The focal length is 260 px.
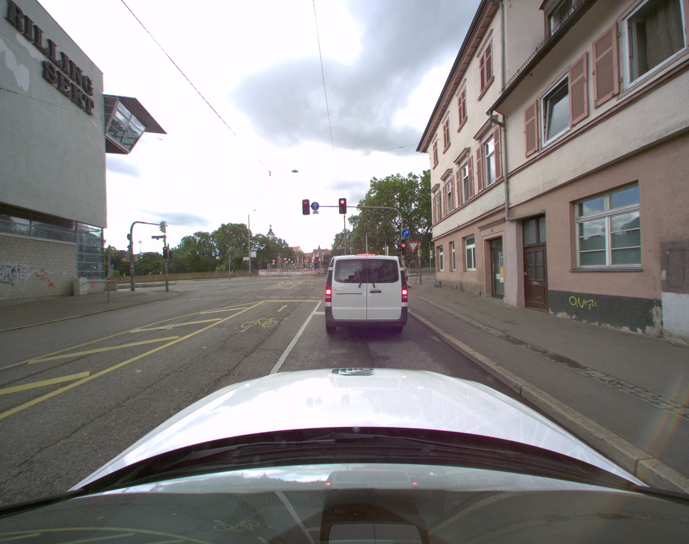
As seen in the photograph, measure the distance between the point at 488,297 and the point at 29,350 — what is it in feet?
45.7

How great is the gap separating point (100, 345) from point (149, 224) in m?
23.5

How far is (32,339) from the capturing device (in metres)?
6.25

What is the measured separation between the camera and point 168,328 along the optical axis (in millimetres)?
6807

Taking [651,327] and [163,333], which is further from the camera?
[163,333]

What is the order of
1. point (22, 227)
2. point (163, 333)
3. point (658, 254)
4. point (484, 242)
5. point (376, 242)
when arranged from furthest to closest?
point (376, 242) > point (22, 227) > point (484, 242) > point (163, 333) > point (658, 254)

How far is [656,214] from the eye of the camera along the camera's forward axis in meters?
4.90

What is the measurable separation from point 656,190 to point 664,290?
188 cm

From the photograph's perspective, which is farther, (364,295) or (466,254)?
(466,254)

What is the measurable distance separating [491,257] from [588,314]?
518 centimetres

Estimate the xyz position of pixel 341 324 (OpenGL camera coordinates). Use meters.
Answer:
(-0.16, -1.13, -5.50)

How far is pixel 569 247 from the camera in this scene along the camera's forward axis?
6884 millimetres

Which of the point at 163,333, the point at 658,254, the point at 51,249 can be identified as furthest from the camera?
the point at 51,249

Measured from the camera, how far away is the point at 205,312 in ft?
30.3

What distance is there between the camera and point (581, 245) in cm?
677

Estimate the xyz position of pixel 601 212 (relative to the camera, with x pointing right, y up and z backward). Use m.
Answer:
(6.00, 1.36, -6.13)

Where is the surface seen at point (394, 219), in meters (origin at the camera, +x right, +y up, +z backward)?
(7.84, 8.76, -45.01)

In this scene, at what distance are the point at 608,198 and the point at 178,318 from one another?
12.1m

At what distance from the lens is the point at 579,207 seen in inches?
269

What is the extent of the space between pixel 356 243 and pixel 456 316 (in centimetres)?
4133

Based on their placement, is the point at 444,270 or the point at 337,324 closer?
the point at 337,324

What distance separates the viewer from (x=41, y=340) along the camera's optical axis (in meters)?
6.10

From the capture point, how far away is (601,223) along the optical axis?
6.22 metres
